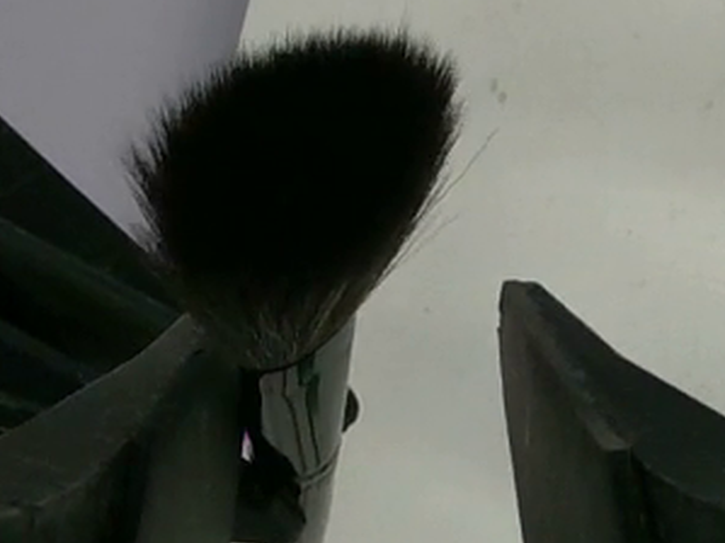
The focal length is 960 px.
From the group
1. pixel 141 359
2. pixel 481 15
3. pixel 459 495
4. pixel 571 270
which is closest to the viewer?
pixel 141 359

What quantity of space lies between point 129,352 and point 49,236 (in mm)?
23

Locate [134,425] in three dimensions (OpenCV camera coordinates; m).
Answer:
(-0.021, 0.014, 0.092)

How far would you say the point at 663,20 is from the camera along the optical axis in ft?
1.532

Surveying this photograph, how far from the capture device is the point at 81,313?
158 millimetres

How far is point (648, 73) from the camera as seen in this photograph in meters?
0.469

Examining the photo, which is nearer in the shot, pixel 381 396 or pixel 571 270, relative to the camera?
pixel 571 270

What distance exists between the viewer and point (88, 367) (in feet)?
0.510

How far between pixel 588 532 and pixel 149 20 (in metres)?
0.744

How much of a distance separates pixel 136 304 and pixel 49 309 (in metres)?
0.014

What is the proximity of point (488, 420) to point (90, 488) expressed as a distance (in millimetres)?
456

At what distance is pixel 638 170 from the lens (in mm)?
466

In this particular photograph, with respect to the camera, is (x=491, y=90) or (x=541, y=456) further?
(x=491, y=90)

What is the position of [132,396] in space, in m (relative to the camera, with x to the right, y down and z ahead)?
(-0.024, 0.013, 0.100)

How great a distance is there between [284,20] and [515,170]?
0.279 m

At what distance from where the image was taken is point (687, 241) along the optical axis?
442mm

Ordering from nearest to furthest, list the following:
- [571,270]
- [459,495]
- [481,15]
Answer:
[571,270]
[459,495]
[481,15]

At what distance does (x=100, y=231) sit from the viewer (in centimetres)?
16.2

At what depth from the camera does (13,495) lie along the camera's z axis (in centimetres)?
7.3

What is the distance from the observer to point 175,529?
0.328 feet

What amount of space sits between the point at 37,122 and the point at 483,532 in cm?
45.8

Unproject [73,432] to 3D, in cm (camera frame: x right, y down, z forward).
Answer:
(-2.7, 1.5, 9.1)

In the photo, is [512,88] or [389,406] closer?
[512,88]
